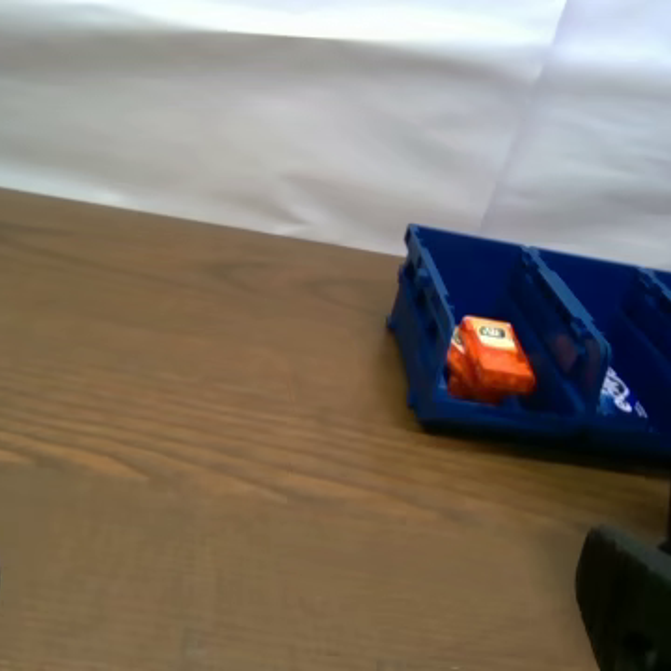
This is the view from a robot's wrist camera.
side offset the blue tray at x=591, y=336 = 17.6 centimetres to the right.
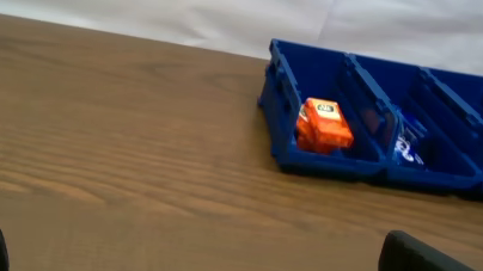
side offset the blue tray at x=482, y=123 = 27.4 centimetres to the right.
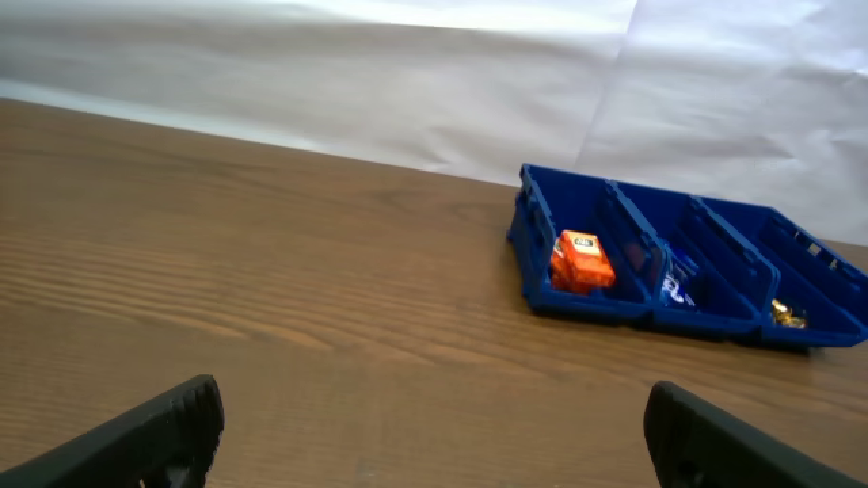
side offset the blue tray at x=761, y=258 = 27.5 centimetres to the right.
